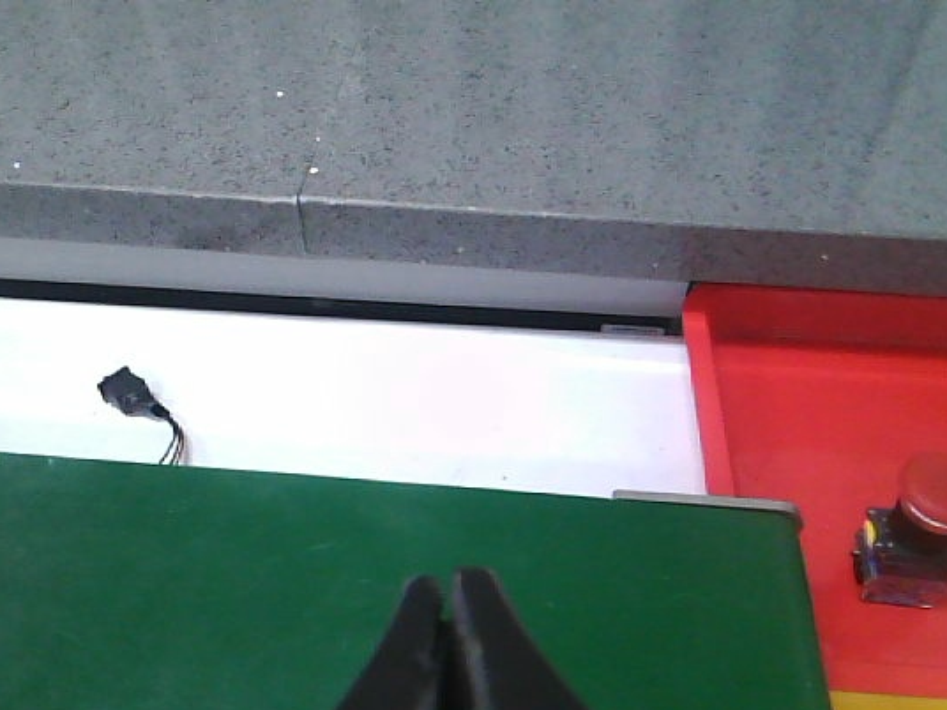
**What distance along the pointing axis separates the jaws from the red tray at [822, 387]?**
In the pointing direction, the distance still to close between the jaws and the red tray at [822, 387] is 365 millimeters.

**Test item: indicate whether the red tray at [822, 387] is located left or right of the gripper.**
From the hand's current position, the red tray at [822, 387] is to the right.

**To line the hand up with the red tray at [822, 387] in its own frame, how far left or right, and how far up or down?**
To line the gripper up with the red tray at [822, 387] in its own frame, it should move 215 millimeters to the right and 93 millimeters down.

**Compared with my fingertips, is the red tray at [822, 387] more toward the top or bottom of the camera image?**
The red tray at [822, 387] is nearer the top of the camera image than the fingertips.

